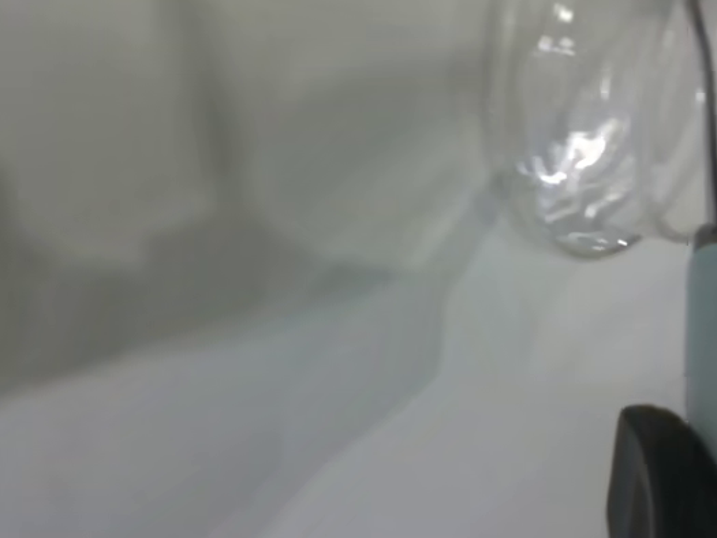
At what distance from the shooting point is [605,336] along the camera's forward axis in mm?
208

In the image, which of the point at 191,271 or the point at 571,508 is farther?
the point at 571,508

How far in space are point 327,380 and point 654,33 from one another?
0.101 m

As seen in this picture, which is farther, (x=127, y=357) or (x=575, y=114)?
(x=575, y=114)

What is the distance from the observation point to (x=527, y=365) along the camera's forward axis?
184 mm

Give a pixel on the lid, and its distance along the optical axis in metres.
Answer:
(589,145), 0.169 metres

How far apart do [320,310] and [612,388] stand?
120 millimetres

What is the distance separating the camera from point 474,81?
138 millimetres

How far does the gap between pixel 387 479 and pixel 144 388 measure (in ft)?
0.208

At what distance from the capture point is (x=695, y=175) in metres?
0.213

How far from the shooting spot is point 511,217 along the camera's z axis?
0.159 meters

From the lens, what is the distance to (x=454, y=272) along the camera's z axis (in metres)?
0.152

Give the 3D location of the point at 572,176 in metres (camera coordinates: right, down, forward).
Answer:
(0.043, -0.019, 0.168)

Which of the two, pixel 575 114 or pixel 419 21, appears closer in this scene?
pixel 419 21

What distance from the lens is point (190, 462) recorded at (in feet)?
0.398

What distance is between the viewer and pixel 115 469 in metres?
0.112

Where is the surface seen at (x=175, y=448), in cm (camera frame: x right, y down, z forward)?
(-2.6, 2.5, 11.9)

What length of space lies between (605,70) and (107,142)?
0.345 ft
